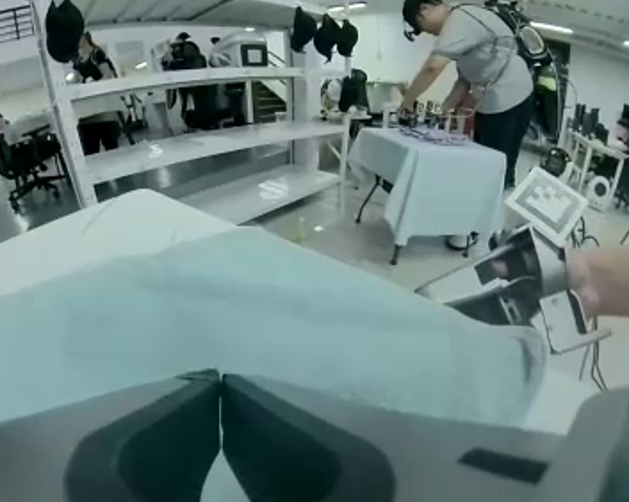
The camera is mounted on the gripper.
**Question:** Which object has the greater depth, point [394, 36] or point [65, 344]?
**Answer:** point [394, 36]

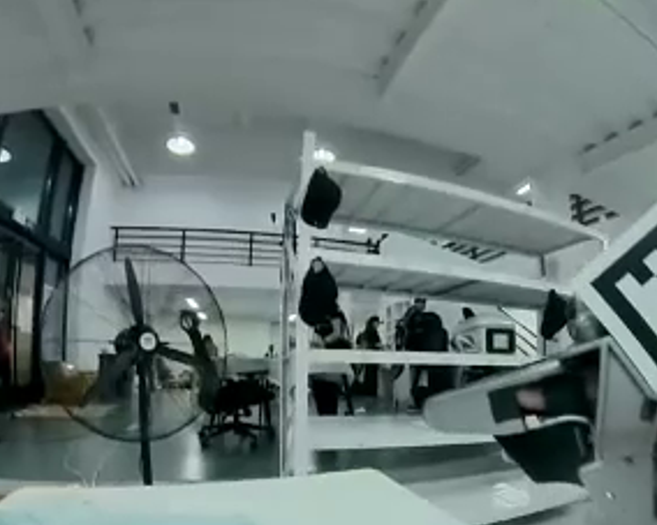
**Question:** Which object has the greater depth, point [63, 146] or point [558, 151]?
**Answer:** point [63, 146]

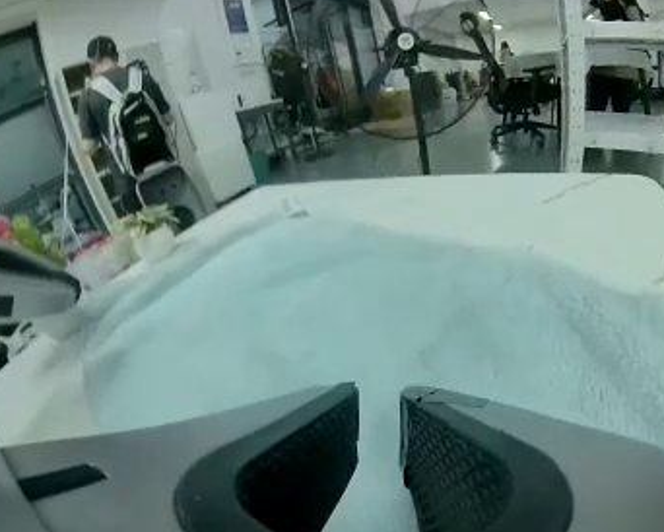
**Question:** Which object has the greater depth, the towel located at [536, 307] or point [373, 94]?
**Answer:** point [373, 94]

